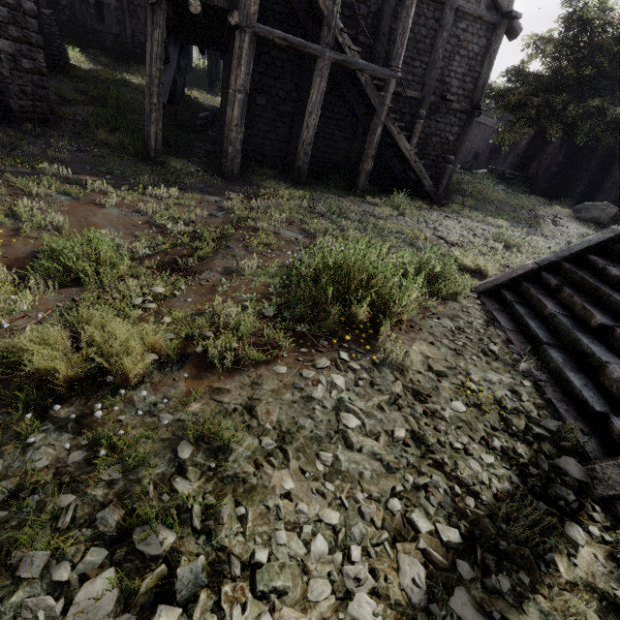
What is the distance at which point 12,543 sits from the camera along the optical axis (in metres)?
1.56

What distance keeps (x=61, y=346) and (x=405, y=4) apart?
12353mm

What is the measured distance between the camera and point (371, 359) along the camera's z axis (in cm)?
340

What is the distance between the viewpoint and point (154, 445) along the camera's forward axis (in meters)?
2.12

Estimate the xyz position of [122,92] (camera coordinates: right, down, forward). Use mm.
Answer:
(-8862, -10282, 14656)

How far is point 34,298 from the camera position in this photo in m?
3.84

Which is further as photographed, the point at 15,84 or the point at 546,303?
the point at 15,84

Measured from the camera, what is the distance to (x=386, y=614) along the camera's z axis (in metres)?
1.62

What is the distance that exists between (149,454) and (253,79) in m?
12.7

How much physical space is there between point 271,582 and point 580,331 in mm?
4483

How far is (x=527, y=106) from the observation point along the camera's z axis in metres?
19.8

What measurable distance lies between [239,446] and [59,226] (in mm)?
5836

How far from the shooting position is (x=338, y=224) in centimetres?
762

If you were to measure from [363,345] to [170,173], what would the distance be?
8.48m

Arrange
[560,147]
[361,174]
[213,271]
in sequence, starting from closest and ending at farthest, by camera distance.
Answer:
[213,271]
[361,174]
[560,147]

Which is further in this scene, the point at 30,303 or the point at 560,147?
the point at 560,147

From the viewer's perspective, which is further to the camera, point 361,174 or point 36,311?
point 361,174

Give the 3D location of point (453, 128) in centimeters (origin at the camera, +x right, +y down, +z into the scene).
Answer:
(625, -790, 1348)

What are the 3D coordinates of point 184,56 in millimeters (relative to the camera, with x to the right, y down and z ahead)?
(-5956, -12028, 14719)

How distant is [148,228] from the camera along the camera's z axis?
21.1 feet

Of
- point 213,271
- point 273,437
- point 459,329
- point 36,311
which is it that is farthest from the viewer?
point 213,271

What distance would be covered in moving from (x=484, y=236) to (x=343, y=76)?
7.73 metres

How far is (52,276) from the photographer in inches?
166
